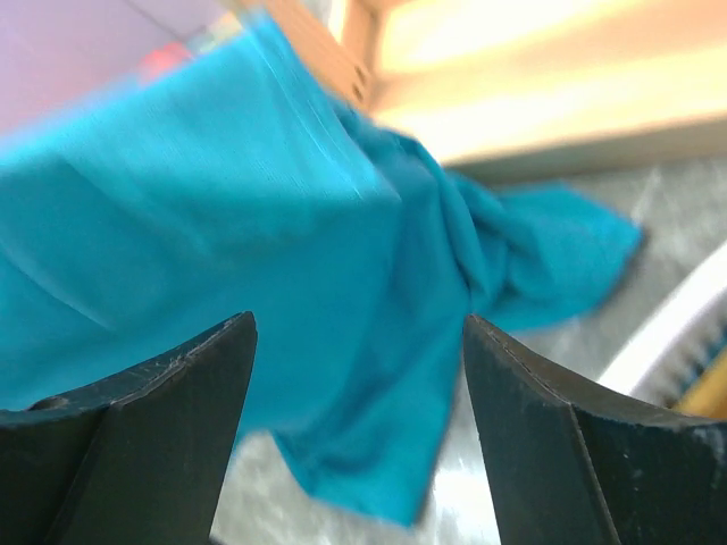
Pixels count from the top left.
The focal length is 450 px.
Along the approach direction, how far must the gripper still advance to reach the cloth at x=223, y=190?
4.1 cm

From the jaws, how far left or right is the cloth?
4.8 cm left

